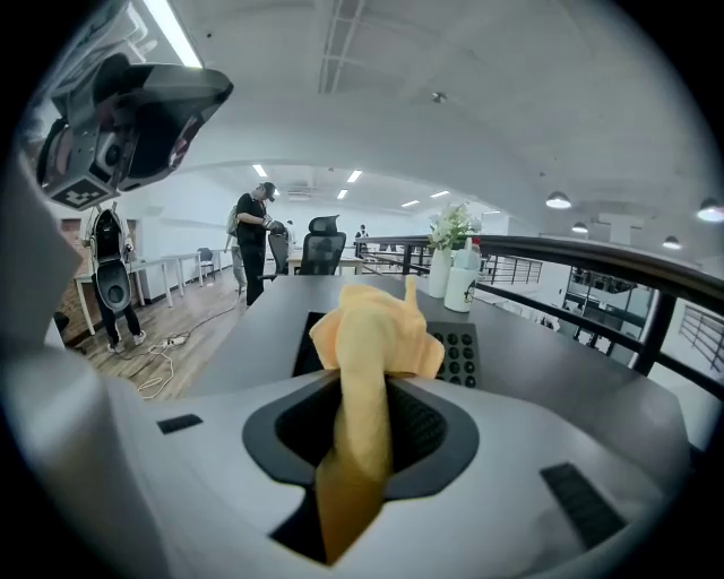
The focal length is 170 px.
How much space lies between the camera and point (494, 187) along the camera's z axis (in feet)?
9.706

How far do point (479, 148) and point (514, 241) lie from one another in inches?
144.03

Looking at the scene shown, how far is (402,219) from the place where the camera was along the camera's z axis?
619.2cm

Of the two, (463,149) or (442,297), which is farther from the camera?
(463,149)

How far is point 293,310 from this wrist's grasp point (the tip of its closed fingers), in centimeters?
36.7

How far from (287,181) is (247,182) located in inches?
59.36

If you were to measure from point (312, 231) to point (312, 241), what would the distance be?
0.095 meters

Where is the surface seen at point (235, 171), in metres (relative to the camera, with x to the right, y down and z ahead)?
(-4.047, -3.662, 4.105)

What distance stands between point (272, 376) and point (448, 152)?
3891 millimetres

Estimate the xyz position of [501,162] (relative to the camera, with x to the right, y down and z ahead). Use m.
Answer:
(3.029, -2.706, 2.628)

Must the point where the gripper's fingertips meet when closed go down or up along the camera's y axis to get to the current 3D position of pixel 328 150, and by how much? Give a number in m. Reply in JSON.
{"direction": "up", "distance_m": 2.174}

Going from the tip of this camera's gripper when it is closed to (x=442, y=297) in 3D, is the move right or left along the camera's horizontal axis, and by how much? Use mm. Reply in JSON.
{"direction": "right", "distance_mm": 301}

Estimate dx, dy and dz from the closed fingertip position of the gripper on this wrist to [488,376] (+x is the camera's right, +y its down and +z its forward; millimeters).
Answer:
(204, 89, 110)

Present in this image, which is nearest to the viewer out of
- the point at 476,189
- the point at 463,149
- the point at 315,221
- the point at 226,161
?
the point at 315,221

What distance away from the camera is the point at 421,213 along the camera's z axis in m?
5.992

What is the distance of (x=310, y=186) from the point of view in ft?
18.066

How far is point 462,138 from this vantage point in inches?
93.11

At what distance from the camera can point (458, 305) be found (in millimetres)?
469

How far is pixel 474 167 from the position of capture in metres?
2.701

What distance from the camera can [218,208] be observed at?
429.3 centimetres

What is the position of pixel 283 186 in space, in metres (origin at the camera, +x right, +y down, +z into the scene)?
(-2.871, -3.618, 5.359)

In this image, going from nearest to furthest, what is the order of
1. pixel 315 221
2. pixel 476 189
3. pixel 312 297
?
pixel 312 297
pixel 315 221
pixel 476 189

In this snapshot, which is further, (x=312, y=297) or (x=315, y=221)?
(x=315, y=221)

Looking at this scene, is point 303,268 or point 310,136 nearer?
point 303,268

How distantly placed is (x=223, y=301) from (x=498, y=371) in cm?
368.6

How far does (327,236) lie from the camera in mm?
1390

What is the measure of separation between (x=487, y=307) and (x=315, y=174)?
656.1 centimetres
